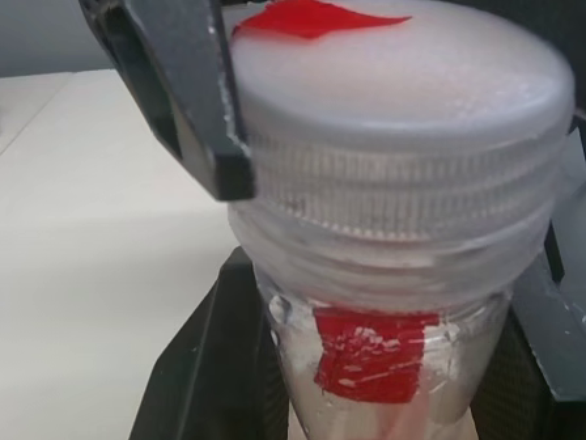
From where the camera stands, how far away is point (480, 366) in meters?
0.06

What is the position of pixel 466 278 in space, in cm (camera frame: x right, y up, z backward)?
(1.8, -0.6, -5.2)

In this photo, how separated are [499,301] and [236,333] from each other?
31mm

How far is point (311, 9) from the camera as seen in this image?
0.06m

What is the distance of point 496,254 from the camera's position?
52mm

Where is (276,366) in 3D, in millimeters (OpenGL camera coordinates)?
(-2, -18, -66)

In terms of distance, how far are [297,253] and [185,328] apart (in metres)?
0.02

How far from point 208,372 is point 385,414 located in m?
0.02

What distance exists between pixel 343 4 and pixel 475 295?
3.7 centimetres

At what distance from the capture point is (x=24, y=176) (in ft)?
1.48

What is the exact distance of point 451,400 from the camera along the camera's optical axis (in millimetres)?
64

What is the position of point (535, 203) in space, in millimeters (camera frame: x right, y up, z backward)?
(25, 2, -52)

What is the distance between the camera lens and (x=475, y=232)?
49 mm

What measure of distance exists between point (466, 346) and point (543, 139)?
0.94 inches

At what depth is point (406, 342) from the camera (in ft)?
0.18

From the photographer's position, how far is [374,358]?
0.06 meters

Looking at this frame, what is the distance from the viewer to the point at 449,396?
0.06 m

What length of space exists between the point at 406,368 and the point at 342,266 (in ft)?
0.06
